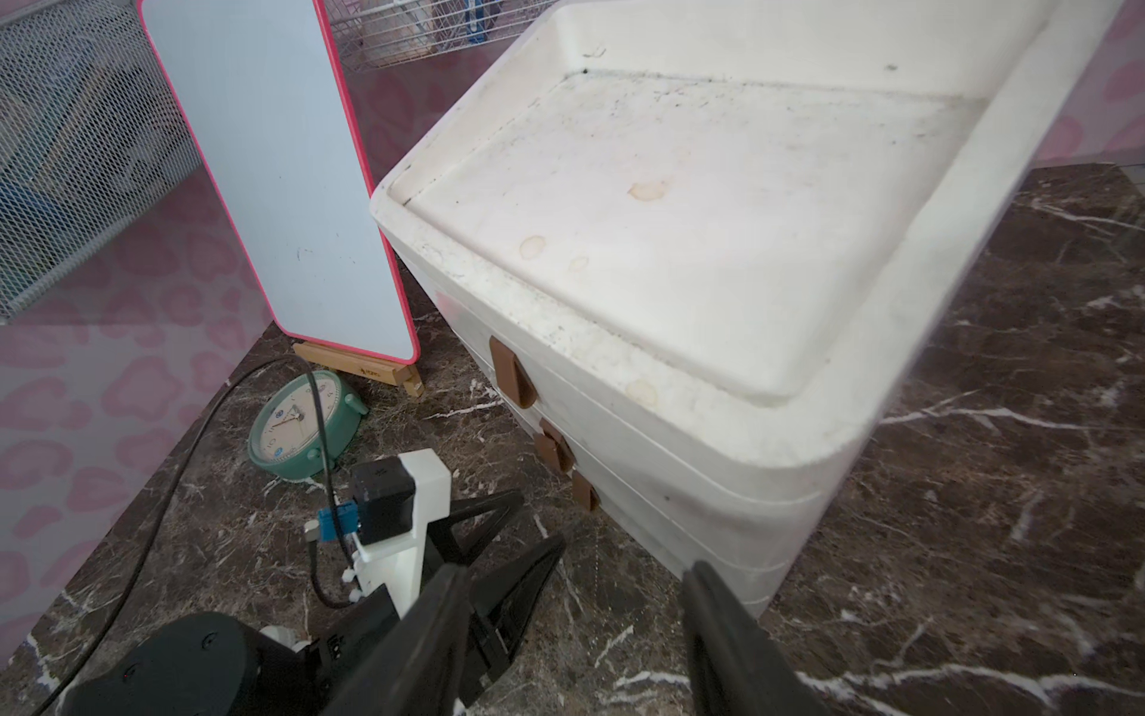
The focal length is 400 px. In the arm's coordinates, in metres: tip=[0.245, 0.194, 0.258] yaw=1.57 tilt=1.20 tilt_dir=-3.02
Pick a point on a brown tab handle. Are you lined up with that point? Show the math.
Brown tab handle: pixel (514, 383)
Going straight down, the gripper lands at: (674, 685)
Error right in the picture ≈ -0.042 m
Error up in the picture ≈ 0.097 m
Picture right, in the arm's axes = (cos(yaw), sin(yaw)) = (cos(1.57), sin(1.57)) = (0.001, 1.000)
Picture up, in the arm's axes = (-sin(yaw), cos(yaw)) = (-1.000, 0.001)
Move = error right × picture right + error up × picture up = -0.042 × (0.001, 1.000) + 0.097 × (-1.000, 0.001) = (-0.097, -0.042) m
Goal = tip + move = (0.245, 0.194) + (-0.097, -0.042) = (0.148, 0.152) m
Length of the move = √((-0.097)² + (-0.042)²) = 0.106 m
Lined up (within 0.02 m)? 0.106 ≥ 0.02, so no
